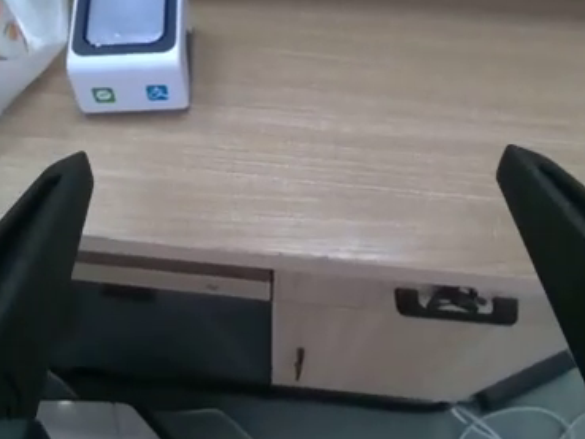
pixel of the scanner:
<127, 40>
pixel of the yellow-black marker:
no yellow-black marker in this image
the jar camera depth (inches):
jar not visible
